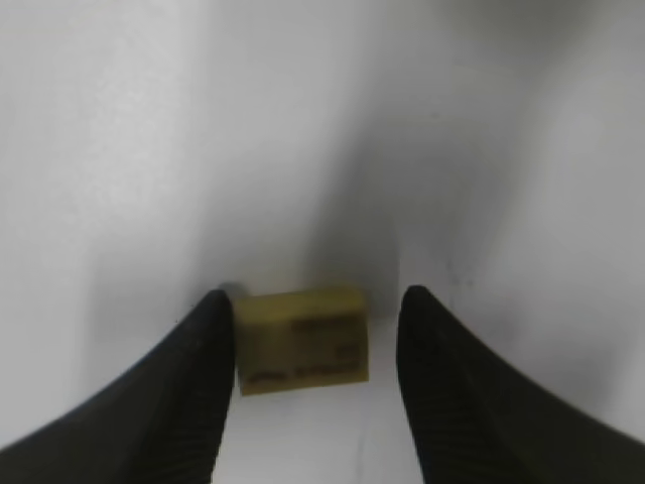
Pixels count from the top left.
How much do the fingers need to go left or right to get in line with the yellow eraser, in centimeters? 0.5 cm left
